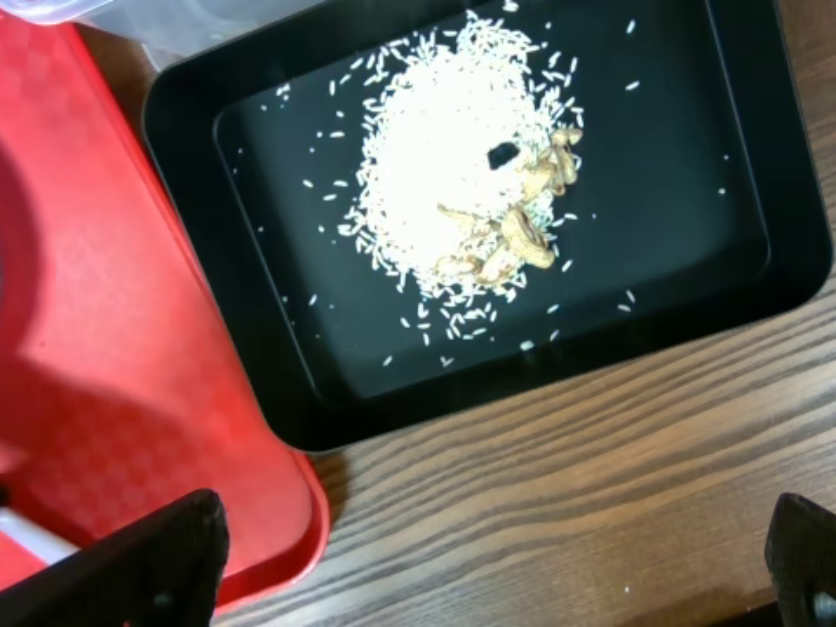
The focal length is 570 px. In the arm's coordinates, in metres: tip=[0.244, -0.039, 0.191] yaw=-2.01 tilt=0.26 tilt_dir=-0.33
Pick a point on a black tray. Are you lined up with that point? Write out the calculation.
Black tray: pixel (716, 253)
Going straight down, the gripper lands at: (510, 316)
Error right in the image ≈ 0.102 m
Error up in the image ≈ 0.034 m
Image right, in the arm's axes = (cos(yaw), sin(yaw)) = (cos(-2.01), sin(-2.01)) = (-0.425, -0.905)
Image up, in the arm's axes = (-sin(yaw), cos(yaw)) = (0.905, -0.425)
Move = error right × image right + error up × image up = 0.102 × (-0.425, -0.905) + 0.034 × (0.905, -0.425) = (-0.013, -0.107) m
Goal = tip + move = (0.244, -0.039) + (-0.013, -0.107) = (0.231, -0.146) m
Length of the move = √((-0.013)² + (-0.107)²) = 0.108 m
Lined up (within 0.02 m)? 0.108 ≥ 0.02, so no
